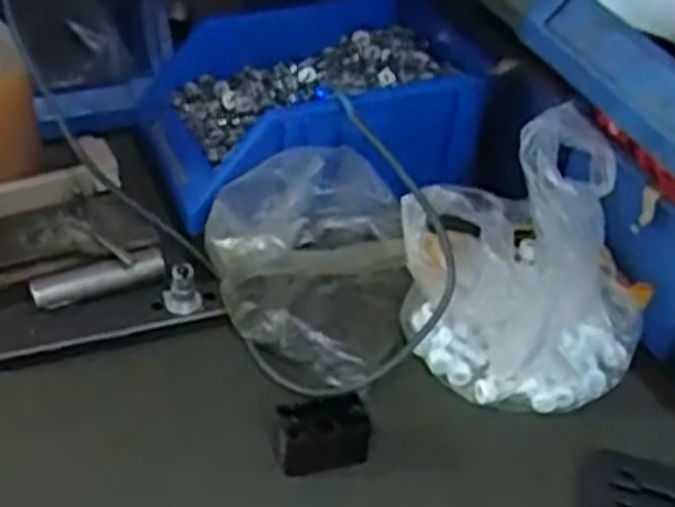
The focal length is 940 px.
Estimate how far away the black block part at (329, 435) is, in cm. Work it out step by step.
Edges: (278, 435), (371, 435)
True span ≈ 5.4 cm
Span in the image = 371 − 278 = 93 px
Distance from the camera = focal length × true span ÷ span in the image = 940 × 5.4 ÷ 93 = 54.6 cm
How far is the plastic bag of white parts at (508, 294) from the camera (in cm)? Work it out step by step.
Edges: (563, 103), (563, 412)
True span ≈ 19.2 cm
Span in the image = 412 − 103 = 309 px
Distance from the camera = focal length × true span ÷ span in the image = 940 × 19.2 ÷ 309 = 58.4 cm
